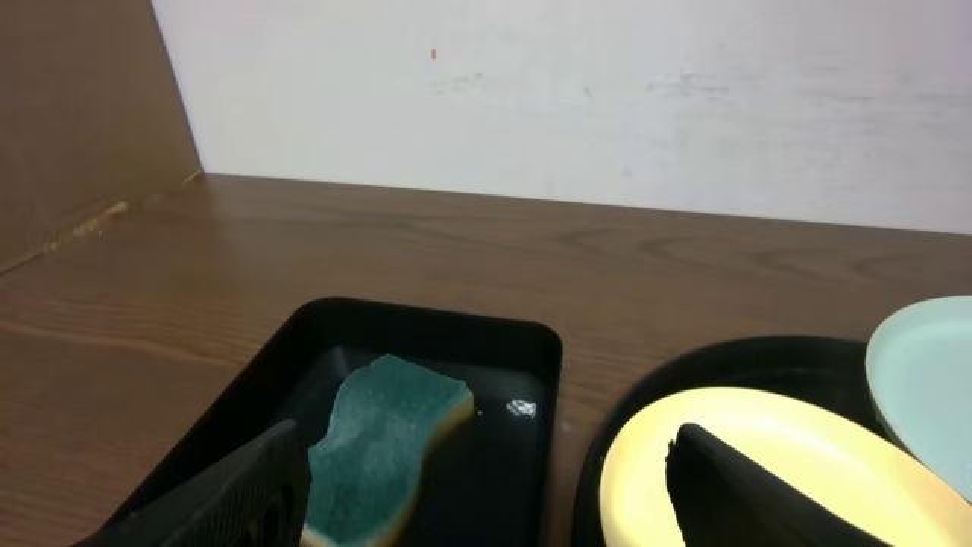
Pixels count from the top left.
**What's the hand-relative offset to the plate at <852, 471>? A rough figure will do. Answer in a sentence.**
The move is 199 mm right, 142 mm down and 122 mm forward.

**The sponge at <403, 404> is on the left or the right of the end effector? Tell me briefly.**
Looks like left.

**Depth reading at the sponge at <403, 404>? A rough figure will do. Tell me briefly.**
286 mm.

